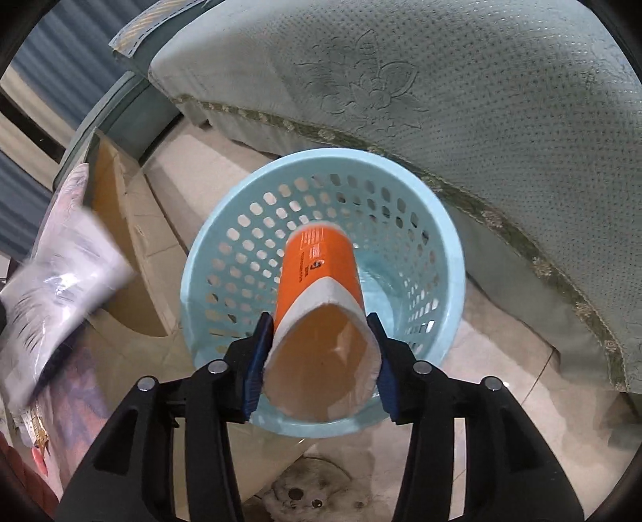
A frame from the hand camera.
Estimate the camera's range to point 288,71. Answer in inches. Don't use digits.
nine inches
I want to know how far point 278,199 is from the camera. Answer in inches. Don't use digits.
twelve inches
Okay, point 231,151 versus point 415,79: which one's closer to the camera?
point 415,79
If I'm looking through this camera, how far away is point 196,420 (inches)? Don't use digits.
two inches
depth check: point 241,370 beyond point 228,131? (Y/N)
N
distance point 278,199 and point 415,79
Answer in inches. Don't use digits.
eight inches
